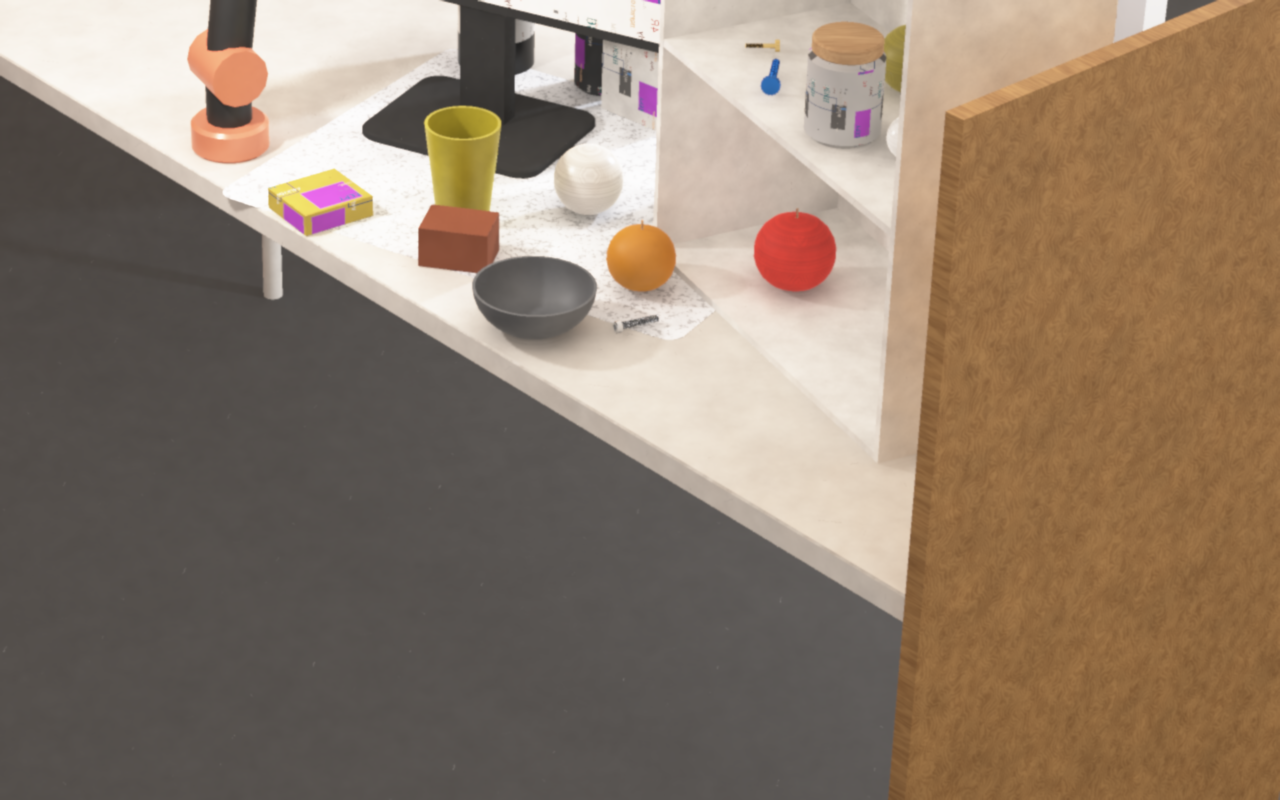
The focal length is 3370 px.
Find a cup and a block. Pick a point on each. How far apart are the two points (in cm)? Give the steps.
Cup: pixel (463, 155), depth ≈ 344.5 cm
Block: pixel (458, 238), depth ≈ 340.3 cm
Offset across the image ≈ 8.7 cm
Depth offset = 344.5 − 340.3 = 4.2 cm
Distance = √(offset across the image² + depth offset²) = √(8.7² + 4.2²) = 9.7 cm
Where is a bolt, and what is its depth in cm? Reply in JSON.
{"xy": [634, 323], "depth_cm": 332.5}
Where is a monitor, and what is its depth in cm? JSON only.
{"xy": [493, 79], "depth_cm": 366.6}
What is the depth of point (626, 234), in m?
3.37
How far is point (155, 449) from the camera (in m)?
4.70
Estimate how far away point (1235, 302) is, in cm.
306.8
